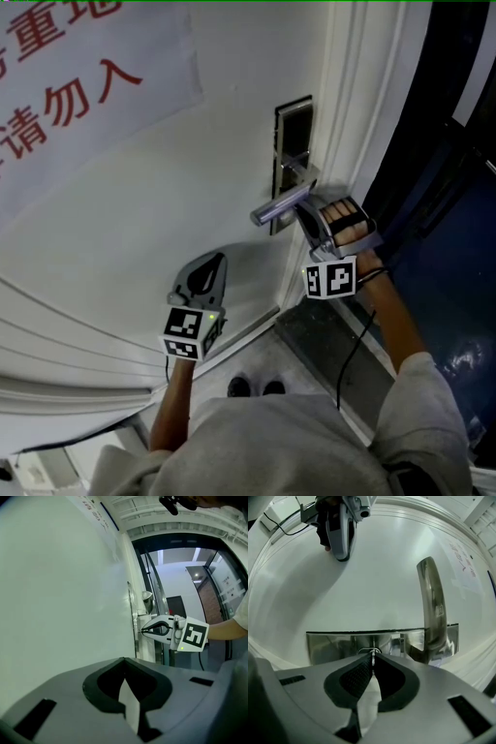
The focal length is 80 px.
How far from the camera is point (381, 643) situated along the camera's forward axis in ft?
0.42

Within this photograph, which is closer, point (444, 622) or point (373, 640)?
point (444, 622)

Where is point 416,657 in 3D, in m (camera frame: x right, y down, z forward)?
(0.070, 0.061, 0.107)

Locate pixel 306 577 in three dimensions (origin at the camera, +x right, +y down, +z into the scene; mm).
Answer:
(-162, -103, 141)

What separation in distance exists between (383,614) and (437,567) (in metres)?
0.19

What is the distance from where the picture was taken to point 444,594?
0.13 meters

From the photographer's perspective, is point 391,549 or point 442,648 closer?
point 442,648

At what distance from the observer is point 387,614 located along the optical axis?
135 millimetres

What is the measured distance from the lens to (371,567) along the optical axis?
0.459 ft

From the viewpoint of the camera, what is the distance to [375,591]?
13.8 centimetres

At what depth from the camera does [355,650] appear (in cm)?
13.5

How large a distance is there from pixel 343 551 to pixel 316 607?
11.7 centimetres

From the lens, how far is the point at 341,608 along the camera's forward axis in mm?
137

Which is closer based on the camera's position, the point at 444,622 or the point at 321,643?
the point at 444,622

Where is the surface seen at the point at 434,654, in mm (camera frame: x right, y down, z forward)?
(68, 38, 67)

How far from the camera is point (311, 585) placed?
0.460 ft

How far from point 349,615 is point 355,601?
0.03m

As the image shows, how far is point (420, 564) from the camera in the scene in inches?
3.01

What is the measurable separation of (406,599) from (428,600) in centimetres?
6.3

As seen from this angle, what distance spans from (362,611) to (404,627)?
0.262 ft

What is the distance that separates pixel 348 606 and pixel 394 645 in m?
0.11
